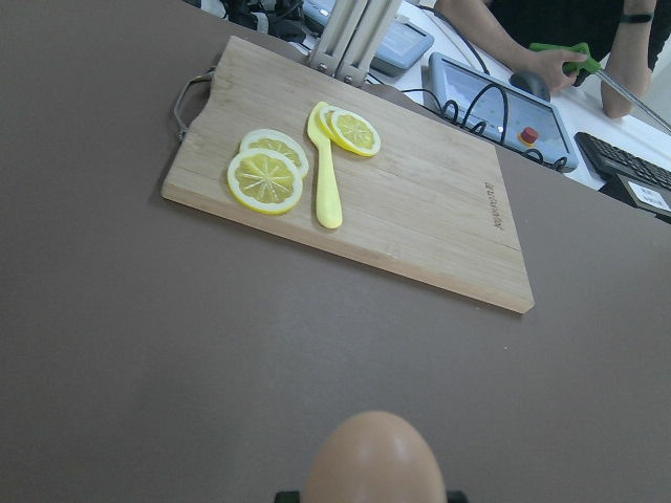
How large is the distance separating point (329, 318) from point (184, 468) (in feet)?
0.467

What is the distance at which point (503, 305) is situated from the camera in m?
0.441

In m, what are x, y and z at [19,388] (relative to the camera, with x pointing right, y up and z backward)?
(-0.162, -0.069, -0.249)

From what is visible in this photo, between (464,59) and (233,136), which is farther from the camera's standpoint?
(464,59)

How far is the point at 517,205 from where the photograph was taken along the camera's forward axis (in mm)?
568

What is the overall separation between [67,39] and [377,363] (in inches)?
15.38

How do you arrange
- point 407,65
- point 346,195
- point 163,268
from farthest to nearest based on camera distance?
point 407,65, point 346,195, point 163,268

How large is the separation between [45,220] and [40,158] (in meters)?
0.057

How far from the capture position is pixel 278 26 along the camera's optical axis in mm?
753

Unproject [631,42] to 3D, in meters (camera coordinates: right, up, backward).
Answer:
(0.739, 0.531, -1.212)

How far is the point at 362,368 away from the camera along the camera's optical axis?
1.119ft

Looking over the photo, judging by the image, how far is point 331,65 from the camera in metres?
0.558

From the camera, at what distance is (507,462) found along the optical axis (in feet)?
1.118

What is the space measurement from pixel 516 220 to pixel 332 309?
286 millimetres

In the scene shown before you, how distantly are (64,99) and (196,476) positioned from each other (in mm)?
309

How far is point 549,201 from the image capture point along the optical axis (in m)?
0.605

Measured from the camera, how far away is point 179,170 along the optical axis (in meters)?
0.364

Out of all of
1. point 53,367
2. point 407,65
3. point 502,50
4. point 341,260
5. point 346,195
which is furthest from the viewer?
point 502,50

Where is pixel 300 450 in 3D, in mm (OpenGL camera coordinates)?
(-21, -116, -288)

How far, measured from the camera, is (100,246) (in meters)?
0.318

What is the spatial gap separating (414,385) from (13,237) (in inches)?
11.03

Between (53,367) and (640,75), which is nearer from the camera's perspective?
(53,367)

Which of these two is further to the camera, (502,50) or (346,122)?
(502,50)
